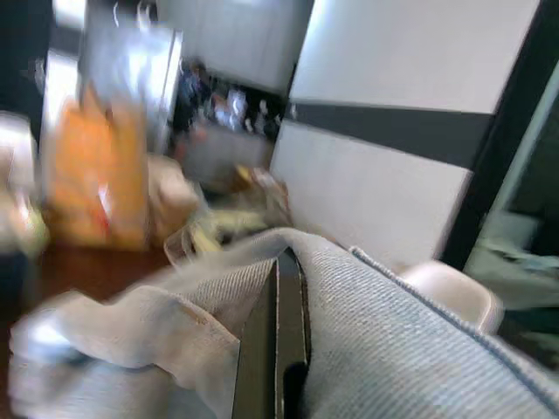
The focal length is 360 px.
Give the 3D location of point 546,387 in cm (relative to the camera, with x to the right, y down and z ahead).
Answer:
(4.8, 3.2, 6.3)

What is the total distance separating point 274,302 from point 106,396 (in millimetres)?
71

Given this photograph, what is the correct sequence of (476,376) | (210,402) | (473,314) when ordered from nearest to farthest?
(476,376) < (210,402) < (473,314)

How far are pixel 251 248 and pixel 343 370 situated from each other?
0.218 ft

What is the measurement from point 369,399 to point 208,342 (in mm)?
55

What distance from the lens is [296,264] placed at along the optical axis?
10.1 cm

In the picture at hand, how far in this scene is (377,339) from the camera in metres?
0.07

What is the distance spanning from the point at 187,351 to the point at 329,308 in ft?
0.16

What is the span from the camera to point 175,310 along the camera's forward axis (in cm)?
10.9

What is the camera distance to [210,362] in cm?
10.0

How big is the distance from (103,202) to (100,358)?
27.09 inches

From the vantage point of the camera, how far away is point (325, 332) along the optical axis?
0.07 meters

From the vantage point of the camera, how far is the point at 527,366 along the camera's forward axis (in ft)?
0.21

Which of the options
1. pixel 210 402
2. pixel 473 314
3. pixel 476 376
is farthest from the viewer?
pixel 473 314

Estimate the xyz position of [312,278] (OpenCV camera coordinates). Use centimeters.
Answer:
(0.8, 1.8, 8.9)

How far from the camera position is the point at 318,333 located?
7.5 cm

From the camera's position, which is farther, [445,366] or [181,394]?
[181,394]

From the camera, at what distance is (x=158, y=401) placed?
11.0 centimetres

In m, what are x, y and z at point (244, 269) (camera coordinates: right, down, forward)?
(-0.011, 0.019, 0.113)

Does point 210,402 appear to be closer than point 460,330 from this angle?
No

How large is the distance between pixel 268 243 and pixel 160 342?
0.05m

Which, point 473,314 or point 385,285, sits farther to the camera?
point 473,314

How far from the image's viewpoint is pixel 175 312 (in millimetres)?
109
